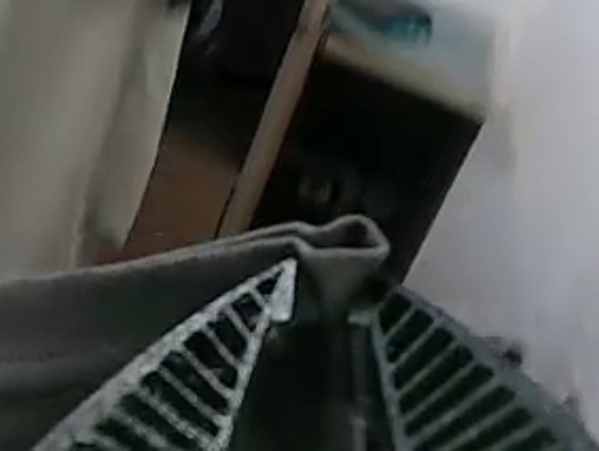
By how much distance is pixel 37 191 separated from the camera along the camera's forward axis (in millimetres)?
694

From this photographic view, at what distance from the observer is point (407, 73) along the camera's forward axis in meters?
1.33

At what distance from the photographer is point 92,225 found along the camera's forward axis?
2.510ft

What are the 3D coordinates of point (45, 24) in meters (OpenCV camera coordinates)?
(-0.167, -0.133, 0.640)

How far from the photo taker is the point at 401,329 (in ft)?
0.38

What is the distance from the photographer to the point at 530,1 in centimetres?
156.8

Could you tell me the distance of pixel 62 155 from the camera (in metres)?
0.68

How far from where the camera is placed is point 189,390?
10.9 cm

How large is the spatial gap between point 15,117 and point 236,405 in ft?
1.97

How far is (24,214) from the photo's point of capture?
2.309 feet

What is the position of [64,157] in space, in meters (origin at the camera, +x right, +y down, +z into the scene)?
(-0.164, -0.048, 0.683)

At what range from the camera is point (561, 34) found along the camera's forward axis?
1.59m

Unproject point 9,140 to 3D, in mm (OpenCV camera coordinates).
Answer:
(-201, -59, 679)
